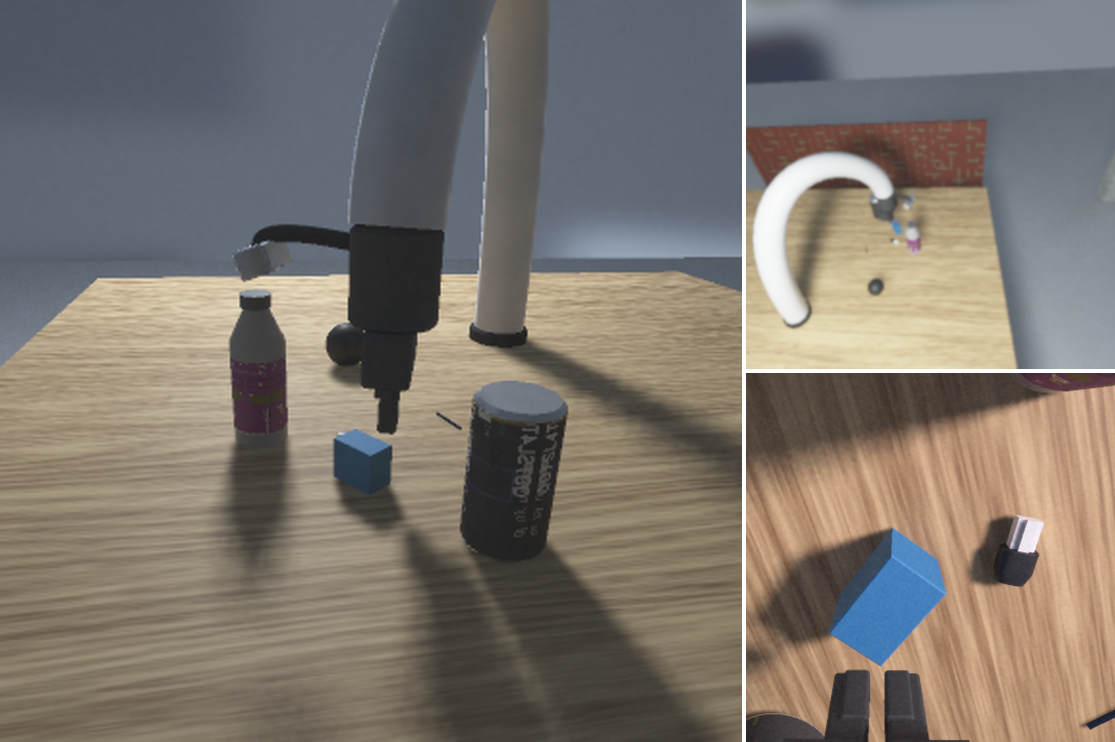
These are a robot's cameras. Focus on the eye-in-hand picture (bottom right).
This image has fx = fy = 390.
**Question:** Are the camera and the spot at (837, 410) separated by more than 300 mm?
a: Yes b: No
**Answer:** b

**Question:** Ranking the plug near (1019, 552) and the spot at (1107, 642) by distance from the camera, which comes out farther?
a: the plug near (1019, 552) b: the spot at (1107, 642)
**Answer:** b

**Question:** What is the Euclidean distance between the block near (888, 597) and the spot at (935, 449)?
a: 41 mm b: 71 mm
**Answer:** b

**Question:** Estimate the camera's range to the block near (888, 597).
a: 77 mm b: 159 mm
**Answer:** b

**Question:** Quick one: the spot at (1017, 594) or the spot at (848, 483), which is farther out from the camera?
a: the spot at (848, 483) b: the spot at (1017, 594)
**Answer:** b

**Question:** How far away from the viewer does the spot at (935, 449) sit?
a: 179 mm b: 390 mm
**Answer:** a

